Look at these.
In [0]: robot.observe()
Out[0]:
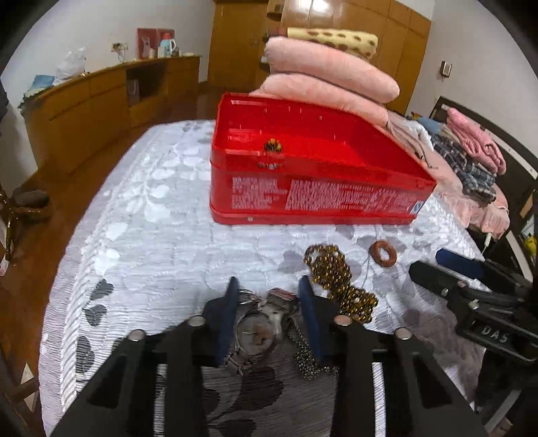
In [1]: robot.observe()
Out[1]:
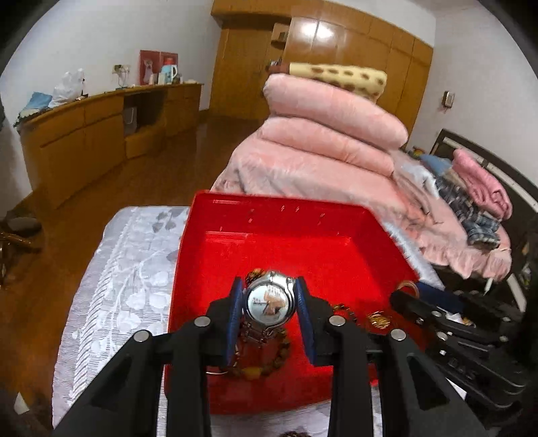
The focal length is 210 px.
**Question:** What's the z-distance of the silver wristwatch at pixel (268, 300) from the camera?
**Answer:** about 10.6 centimeters

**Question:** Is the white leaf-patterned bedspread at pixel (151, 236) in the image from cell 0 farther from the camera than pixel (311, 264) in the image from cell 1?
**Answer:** no

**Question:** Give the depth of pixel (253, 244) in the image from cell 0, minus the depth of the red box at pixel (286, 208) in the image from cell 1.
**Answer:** -10.9 centimeters

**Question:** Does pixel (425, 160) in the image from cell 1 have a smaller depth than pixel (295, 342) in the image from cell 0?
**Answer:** no

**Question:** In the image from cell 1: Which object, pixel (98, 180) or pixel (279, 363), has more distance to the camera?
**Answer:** pixel (98, 180)

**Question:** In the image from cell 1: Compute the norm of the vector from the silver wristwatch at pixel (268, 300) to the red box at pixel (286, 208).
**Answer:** about 18.1 centimeters

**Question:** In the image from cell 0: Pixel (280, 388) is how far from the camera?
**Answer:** about 9.3 centimeters

